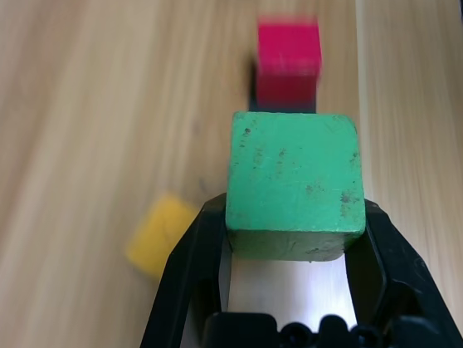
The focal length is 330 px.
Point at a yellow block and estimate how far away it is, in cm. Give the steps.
Location: (170, 217)
Edges: (140, 269), (179, 200)
Apparent size = sqrt((179 - 140)^2 + (269 - 200)^2) = 79 px
Physical size: about 3.8 cm
Distance from the camera = focal length * physical size / apparent size = 330 * 3.8 / 79 = 15.9 cm
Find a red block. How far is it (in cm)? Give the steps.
Location: (290, 59)
Edges: (289, 20), (289, 107)
Apparent size = 107 - 20 = 87 px
Physical size: about 5.6 cm
Distance from the camera = focal length * physical size / apparent size = 330 * 5.6 / 87 = 21.2 cm
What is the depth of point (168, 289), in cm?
7.7
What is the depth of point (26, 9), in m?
0.258
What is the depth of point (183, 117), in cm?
22.9
